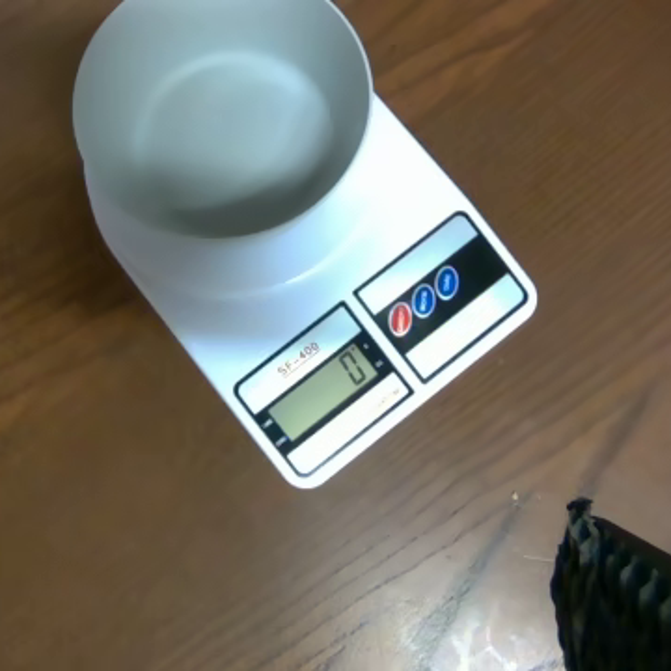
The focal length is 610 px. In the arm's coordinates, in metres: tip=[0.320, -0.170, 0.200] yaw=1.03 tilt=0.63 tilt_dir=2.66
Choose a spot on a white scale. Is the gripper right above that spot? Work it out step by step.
White scale: pixel (338, 328)
Going straight down, the gripper lands at: (288, 480)
Gap right in the picture ~ 0.023 m
Gap up in the picture ~ 0.071 m
Picture right, in the arm's axes = (cos(yaw), sin(yaw)) = (cos(1.03), sin(1.03)) = (0.515, 0.857)
Picture up, in the arm's axes = (-sin(yaw), cos(yaw)) = (-0.857, 0.515)
Move = gap right * picture right + gap up * picture up = 0.023 * (0.515, 0.857) + 0.071 * (-0.857, 0.515) = (-0.049, 0.056) m
New position = tip + move = (0.320, -0.170) + (-0.049, 0.056) = (0.271, -0.114) m
Length of the move = sqrt((-0.049)**2 + 0.056**2) = 0.074 m
Lined up (within 0.02 m)? 0.074 >= 0.02, so no
